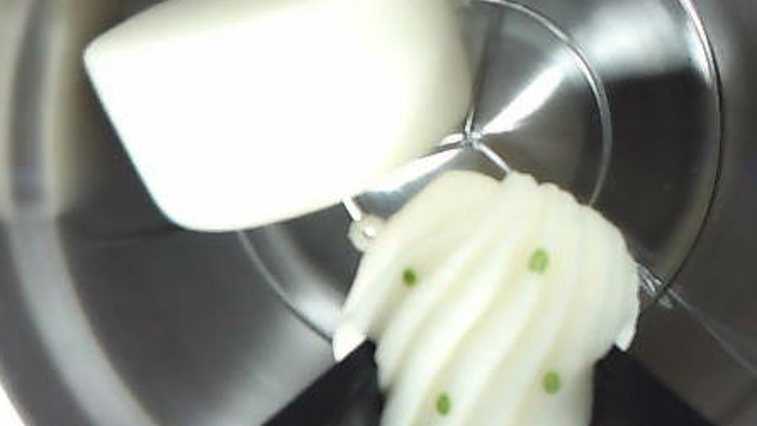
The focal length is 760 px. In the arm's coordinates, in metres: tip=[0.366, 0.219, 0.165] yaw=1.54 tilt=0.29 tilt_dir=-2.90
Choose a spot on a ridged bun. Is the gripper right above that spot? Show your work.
Ridged bun: at (493, 352)
Going straight down, the gripper lands at: (486, 361)
Gap right in the image ~ 0.002 m
Gap up in the image ~ 0.008 m
Image right, in the arm's axes = (cos(yaw), sin(yaw)) = (cos(1.54), sin(1.54)) = (0.031, 1.000)
Image up, in the arm's axes = (-sin(yaw), cos(yaw)) = (-1.000, 0.031)
Move = gap right * image right + gap up * image up = 0.002 * (0.031, 1.000) + 0.008 * (-1.000, 0.031) = (-0.008, 0.002) m
Goal = tip + move = (0.366, 0.219) + (-0.008, 0.002) = (0.358, 0.221) m
Length of the move = sqrt((-0.008)**2 + 0.002**2) = 0.008 m
Lined up (within 0.02 m)? 0.008 < 0.02, so yes
